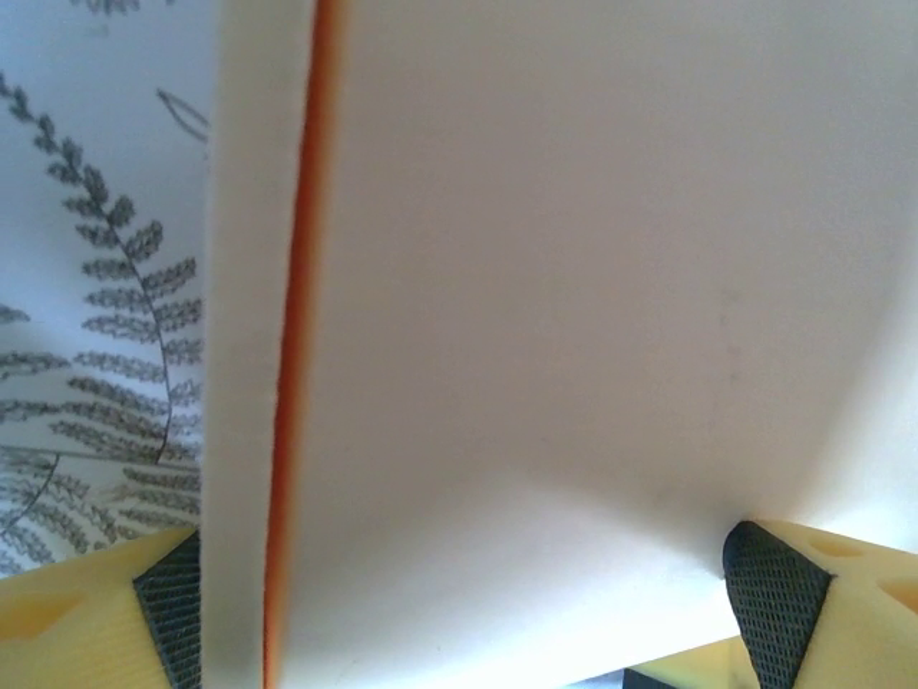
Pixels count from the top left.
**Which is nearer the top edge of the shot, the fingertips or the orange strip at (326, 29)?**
The orange strip at (326, 29).

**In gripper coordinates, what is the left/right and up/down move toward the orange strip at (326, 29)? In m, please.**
Left by 0.019 m, then up by 0.077 m.

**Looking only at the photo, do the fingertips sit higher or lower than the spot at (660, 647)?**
Higher.

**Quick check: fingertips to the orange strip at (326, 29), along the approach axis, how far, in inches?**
Around 0.3 in.

